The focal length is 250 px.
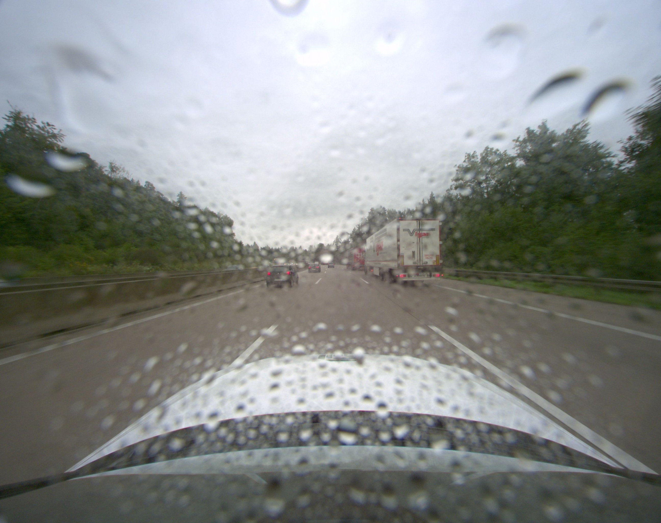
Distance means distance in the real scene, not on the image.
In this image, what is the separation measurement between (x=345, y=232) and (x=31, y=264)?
40025 millimetres

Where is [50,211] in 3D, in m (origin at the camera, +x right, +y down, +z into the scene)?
(-54.20, -9.07, 47.02)

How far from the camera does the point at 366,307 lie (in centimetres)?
828

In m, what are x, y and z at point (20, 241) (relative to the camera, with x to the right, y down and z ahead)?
(-42.77, -2.43, 33.61)

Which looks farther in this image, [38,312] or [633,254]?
[633,254]

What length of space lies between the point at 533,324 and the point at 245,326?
6819 millimetres

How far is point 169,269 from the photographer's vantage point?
4321cm

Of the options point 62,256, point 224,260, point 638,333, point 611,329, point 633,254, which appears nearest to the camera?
point 638,333

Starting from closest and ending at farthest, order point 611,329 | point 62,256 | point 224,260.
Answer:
point 611,329, point 62,256, point 224,260

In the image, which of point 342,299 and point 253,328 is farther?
point 342,299

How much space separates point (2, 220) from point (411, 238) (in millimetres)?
50487

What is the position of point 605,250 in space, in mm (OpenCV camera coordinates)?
(14664, -530, 13419)

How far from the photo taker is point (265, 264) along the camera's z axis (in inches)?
545

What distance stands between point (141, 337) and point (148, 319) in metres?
2.24

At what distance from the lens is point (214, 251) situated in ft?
234

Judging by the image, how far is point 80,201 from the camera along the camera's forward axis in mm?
64043

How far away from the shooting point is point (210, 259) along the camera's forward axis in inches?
2591

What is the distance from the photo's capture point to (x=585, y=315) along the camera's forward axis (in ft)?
21.2

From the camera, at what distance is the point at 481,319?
6239mm

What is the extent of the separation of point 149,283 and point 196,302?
182cm

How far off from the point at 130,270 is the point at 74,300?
36.2 m

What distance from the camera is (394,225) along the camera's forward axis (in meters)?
13.5

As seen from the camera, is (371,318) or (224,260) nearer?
(371,318)
